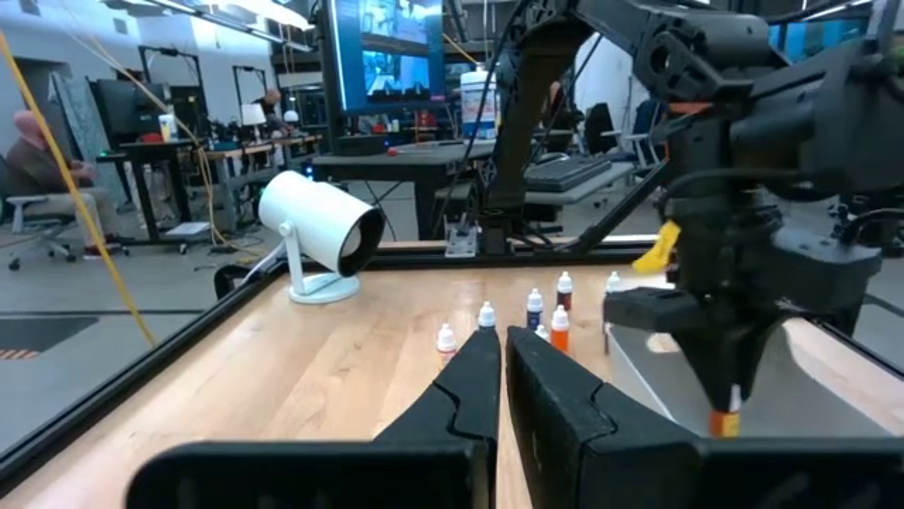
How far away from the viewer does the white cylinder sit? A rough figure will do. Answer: The depth is 585 millimetres.
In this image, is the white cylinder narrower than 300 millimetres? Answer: yes
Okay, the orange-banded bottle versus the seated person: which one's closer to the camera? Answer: Pretty sure it's the orange-banded bottle.
